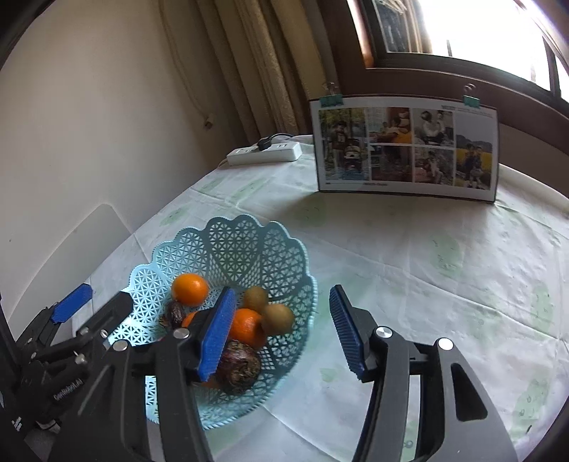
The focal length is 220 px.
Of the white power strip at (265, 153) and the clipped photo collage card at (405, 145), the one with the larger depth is the white power strip.
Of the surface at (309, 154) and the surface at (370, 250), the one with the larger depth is the surface at (309, 154).
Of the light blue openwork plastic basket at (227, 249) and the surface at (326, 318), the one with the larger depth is the light blue openwork plastic basket at (227, 249).
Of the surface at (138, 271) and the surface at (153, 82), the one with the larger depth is the surface at (153, 82).
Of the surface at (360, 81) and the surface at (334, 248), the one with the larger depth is the surface at (360, 81).
